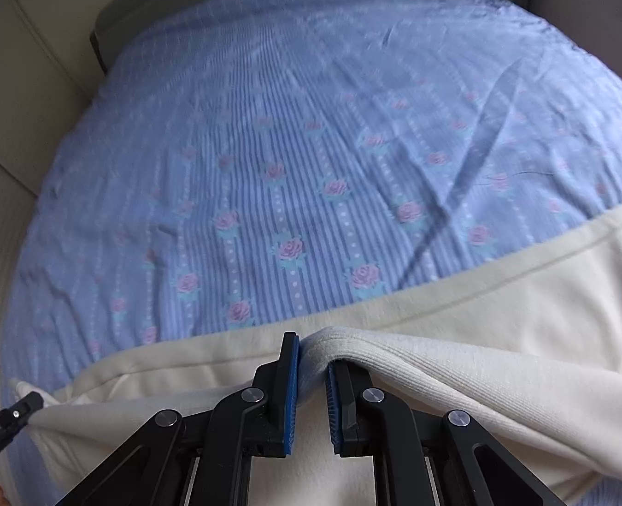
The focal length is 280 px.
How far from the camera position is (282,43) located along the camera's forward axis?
0.455m

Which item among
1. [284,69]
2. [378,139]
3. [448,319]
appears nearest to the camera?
[448,319]

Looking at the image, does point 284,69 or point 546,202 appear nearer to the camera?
point 546,202

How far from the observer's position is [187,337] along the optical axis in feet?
0.741

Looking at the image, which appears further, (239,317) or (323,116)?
(323,116)

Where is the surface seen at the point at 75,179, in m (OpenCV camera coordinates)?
(-0.542, -0.175, 0.470)

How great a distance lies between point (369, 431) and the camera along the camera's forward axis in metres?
0.066

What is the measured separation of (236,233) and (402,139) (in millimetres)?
191

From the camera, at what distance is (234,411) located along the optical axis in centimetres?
6.8

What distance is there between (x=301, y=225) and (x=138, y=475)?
0.219m

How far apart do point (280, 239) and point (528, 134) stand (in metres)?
0.307

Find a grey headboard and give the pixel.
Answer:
(177, 6)

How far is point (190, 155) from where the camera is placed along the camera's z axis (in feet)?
1.109

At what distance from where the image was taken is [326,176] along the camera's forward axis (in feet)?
0.869

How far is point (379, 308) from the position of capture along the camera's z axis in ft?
0.643

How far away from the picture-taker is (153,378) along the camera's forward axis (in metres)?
0.207

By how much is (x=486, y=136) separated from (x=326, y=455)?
330mm

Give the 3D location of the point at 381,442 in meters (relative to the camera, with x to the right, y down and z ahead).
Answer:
(0.018, 0.048, 0.059)
